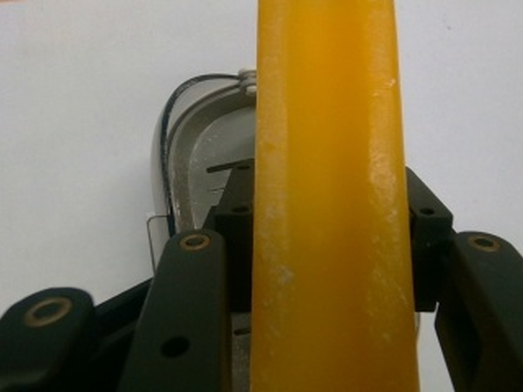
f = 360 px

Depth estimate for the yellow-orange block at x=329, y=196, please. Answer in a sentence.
In camera coordinates, the yellow-orange block at x=329, y=196 has a depth of 2.9 in.
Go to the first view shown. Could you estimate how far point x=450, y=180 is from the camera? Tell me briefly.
The camera's distance to point x=450, y=180 comes out to 7.4 in.
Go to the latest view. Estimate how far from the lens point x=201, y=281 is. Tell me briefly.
The camera sees point x=201, y=281 at a depth of 2.6 in.
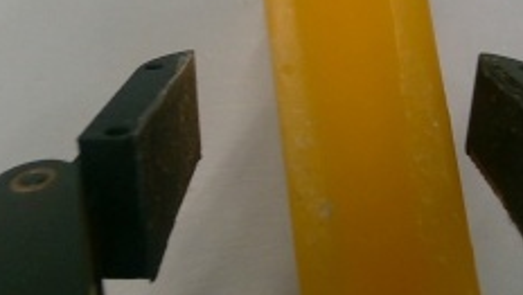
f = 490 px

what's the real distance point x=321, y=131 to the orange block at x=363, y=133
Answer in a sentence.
The straight-line distance between point x=321, y=131 and the orange block at x=363, y=133 is 0.3 in.
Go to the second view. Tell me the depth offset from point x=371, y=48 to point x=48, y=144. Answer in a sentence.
The depth of point x=48, y=144 minus the depth of point x=371, y=48 comes out to 2.7 in.
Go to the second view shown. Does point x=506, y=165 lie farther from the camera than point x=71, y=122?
Nope.
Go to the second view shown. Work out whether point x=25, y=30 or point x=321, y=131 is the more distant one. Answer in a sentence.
Of point x=25, y=30 and point x=321, y=131, the camera is farther from point x=25, y=30.
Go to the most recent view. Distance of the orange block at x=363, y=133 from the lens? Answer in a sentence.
The orange block at x=363, y=133 appears at a camera distance of 3.3 in.
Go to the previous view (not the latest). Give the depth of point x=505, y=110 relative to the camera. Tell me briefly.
Point x=505, y=110 is at a depth of 7.9 in.
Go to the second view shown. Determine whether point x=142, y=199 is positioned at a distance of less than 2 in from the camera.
Nope.
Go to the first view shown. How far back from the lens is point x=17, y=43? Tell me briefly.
The camera is separated from point x=17, y=43 by 7.1 in.
